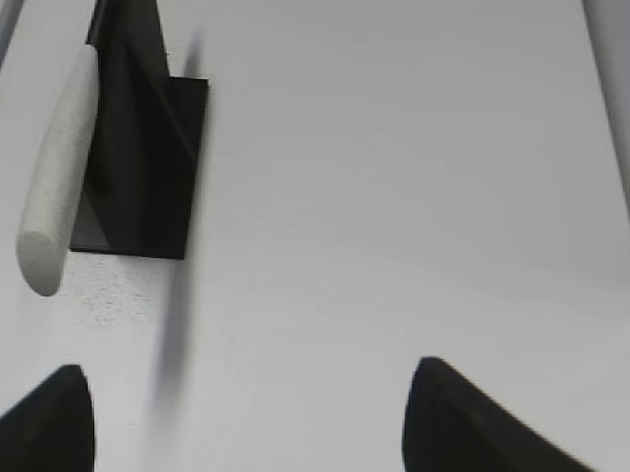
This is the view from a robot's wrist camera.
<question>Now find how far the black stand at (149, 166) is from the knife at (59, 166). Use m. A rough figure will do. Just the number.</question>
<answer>0.15</answer>
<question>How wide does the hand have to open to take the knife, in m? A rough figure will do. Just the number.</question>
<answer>0.02</answer>
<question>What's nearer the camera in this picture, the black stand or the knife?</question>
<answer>knife</answer>
